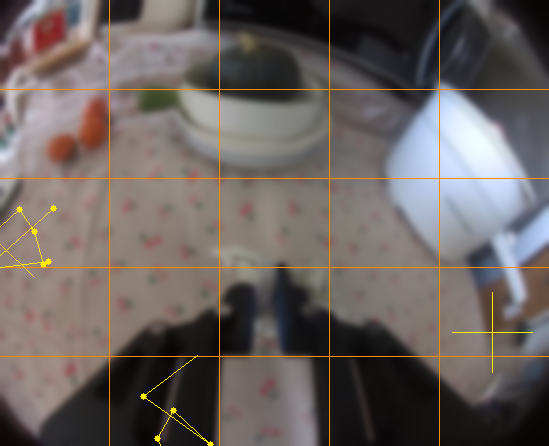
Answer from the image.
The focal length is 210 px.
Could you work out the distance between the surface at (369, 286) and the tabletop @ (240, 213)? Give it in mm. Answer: 137 millimetres
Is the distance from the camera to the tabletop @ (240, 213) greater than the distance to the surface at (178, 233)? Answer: yes
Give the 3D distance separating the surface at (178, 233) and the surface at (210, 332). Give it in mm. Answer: 112 millimetres
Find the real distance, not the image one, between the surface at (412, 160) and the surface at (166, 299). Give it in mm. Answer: 299 millimetres
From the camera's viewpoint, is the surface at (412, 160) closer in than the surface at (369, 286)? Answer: no
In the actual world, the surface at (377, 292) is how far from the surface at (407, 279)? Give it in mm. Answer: 57 millimetres
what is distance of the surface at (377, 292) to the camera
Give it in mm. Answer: 170 millimetres
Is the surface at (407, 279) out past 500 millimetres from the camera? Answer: no
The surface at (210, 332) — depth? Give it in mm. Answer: 62 millimetres
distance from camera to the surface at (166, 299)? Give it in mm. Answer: 130 millimetres
